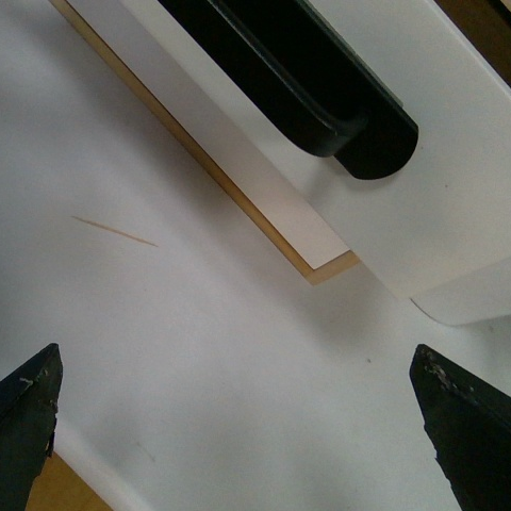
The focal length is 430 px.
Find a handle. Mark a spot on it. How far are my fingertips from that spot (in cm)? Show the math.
Where the fingertips would meet: pixel (227, 355), depth: about 10.0 cm
Handle: pixel (317, 117), depth: about 13.2 cm
Ahead = object depth - fingertip depth = 13.2 - 10.0 = 3.2 cm
Right of the fingertips: about 3.1 cm
Down from the fingertips: about -6.7 cm
Distance = sqrt(ahead^2 + right^2 + down^2) = sqrt(3.2^2 + 3.1^2 + (-6.7)^2) = 8.0 cm
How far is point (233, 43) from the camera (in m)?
0.133
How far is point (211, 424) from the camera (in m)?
0.247
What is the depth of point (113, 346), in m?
0.240
